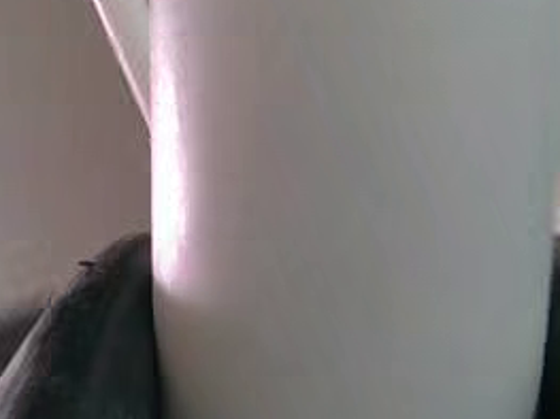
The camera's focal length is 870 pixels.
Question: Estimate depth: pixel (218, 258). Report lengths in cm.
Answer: 6.8 cm.

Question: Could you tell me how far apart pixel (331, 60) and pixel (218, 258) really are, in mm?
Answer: 18 mm.

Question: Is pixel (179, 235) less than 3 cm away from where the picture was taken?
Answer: No.

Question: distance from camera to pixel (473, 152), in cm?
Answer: 6.5 cm.

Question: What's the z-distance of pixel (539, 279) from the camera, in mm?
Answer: 70 mm.

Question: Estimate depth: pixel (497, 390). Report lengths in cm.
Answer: 6.7 cm.

